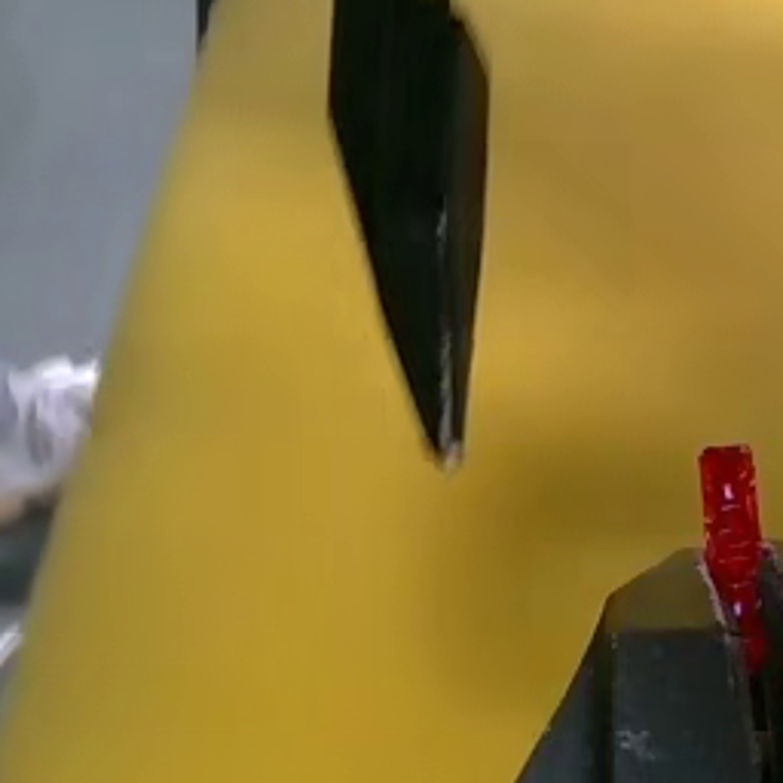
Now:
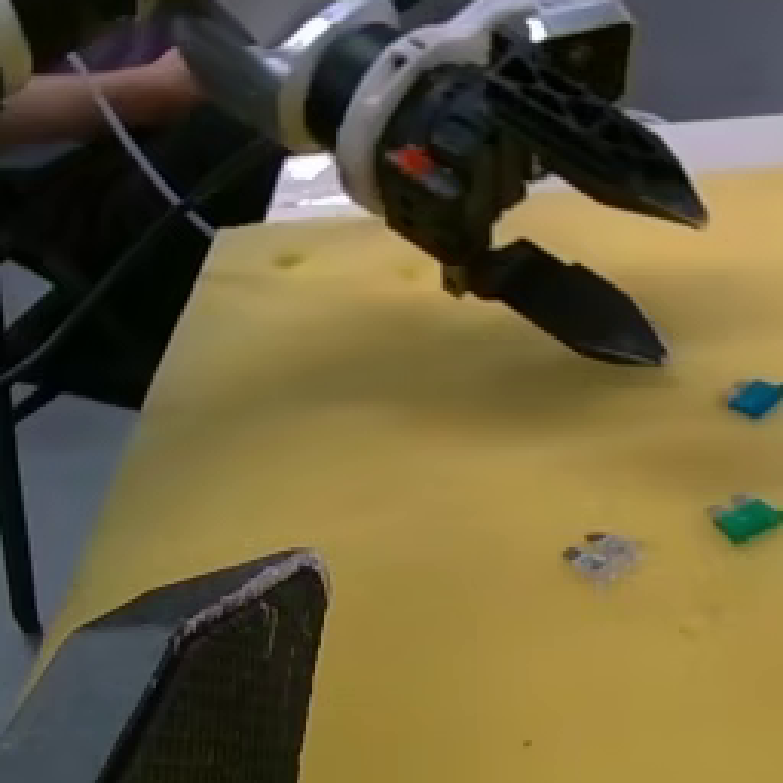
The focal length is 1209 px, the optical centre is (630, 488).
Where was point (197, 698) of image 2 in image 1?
on the gripper
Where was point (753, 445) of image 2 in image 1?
out of view
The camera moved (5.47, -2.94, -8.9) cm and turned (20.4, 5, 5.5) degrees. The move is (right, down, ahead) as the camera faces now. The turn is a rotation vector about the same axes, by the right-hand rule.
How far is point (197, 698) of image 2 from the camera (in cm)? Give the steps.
Match in image 1: it moves with the camera, so can't triangulate
Estimated depth ≈ 7.3 cm
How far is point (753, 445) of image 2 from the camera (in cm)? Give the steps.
Match in image 1: out of view, so can't triangulate
Estimated depth ≈ 40.3 cm
